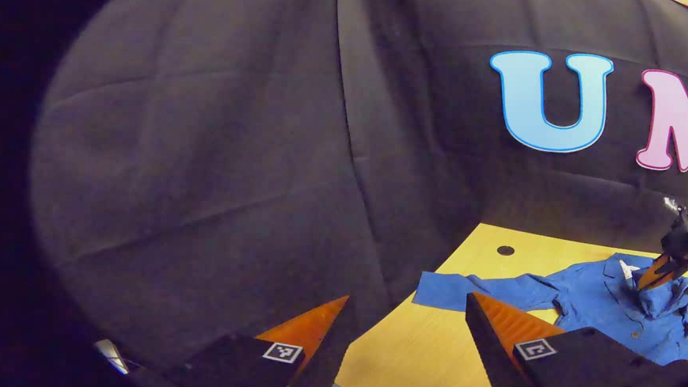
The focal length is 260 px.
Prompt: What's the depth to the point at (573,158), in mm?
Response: 437

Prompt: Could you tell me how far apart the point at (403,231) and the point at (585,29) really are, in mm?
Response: 937

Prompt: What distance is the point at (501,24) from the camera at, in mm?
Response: 419

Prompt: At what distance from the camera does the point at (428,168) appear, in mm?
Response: 811

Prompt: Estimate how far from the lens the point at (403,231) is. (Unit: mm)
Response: 893

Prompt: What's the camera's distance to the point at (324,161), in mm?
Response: 704

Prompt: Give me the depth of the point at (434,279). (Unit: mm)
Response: 554

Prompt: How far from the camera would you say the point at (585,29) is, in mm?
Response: 252

